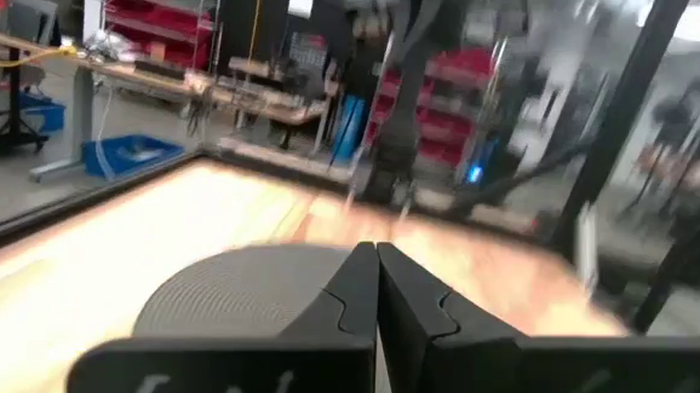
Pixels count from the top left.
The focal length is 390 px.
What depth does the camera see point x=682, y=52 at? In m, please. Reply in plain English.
The depth of point x=682, y=52 is 2.50 m.
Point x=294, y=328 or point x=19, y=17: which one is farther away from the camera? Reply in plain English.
Comparing how far point x=294, y=328 and point x=19, y=17 are from the camera, the farther is point x=19, y=17.
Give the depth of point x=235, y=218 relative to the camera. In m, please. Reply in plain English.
Along the camera's viewing axis, point x=235, y=218 is 0.57 m out.
